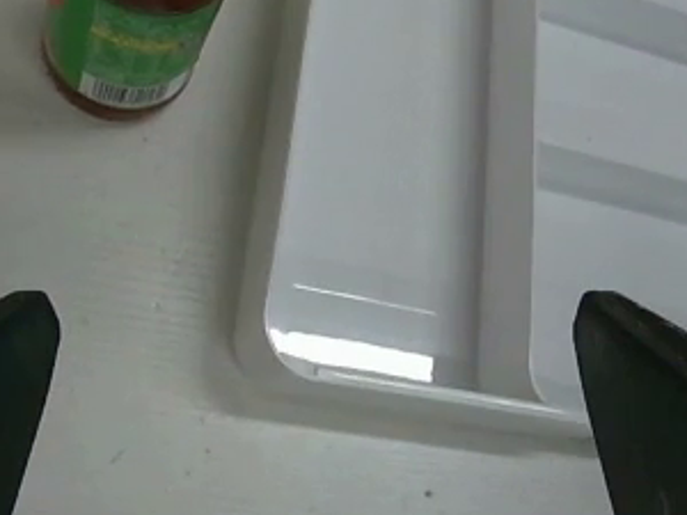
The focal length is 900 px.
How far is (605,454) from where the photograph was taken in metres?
0.137

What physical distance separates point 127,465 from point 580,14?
266 millimetres

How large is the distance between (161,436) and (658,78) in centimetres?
27.4

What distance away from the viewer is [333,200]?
1.108ft

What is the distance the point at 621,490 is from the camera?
0.425ft

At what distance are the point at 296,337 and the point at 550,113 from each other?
153 mm

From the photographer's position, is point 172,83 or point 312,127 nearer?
point 172,83

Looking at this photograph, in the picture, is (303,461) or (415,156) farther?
(415,156)

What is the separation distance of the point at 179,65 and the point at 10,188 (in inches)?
2.87

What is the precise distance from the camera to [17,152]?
0.994ft

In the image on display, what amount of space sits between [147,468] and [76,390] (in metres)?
0.034

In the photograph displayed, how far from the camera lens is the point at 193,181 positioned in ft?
1.056

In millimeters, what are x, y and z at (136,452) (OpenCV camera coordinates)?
(-67, 63, 293)

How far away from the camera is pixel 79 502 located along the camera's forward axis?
0.283 m

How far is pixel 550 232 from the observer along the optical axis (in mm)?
368

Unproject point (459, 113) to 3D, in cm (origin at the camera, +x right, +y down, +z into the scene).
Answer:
(4.8, -6.0, 36.7)

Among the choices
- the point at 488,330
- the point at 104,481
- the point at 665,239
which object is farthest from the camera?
the point at 665,239

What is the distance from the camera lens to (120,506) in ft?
0.943

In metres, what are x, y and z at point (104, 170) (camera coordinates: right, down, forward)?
(-0.084, -0.031, 0.312)

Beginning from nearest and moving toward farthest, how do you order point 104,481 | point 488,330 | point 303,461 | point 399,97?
point 104,481 < point 303,461 < point 488,330 < point 399,97

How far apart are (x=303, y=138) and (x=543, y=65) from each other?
0.121 metres

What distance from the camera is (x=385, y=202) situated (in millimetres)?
345

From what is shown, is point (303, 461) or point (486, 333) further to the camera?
point (486, 333)
